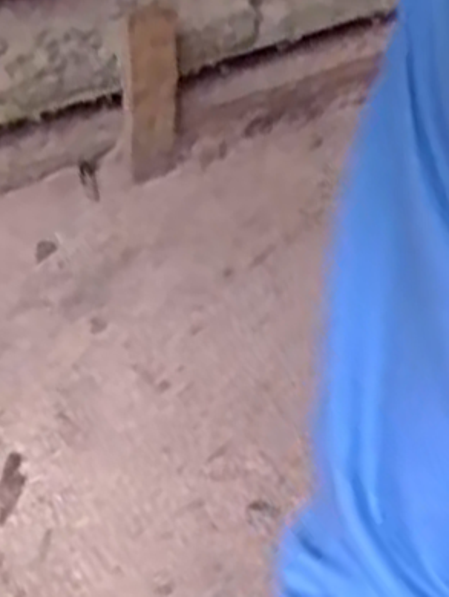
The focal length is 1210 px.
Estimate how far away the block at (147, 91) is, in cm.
116.7
